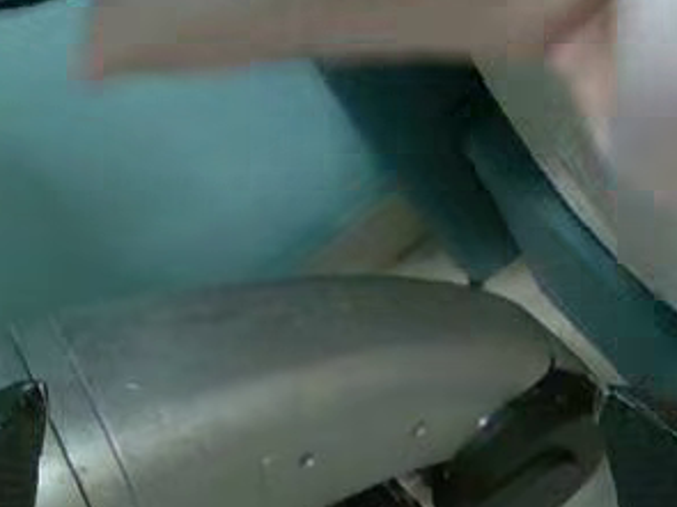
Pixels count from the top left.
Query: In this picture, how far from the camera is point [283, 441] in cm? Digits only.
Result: 30.4
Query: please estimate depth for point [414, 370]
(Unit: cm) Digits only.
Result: 33.9
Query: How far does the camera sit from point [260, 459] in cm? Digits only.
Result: 30.1
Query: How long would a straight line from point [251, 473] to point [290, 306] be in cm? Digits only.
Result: 6.0
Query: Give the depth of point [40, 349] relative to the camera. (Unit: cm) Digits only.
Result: 28.4
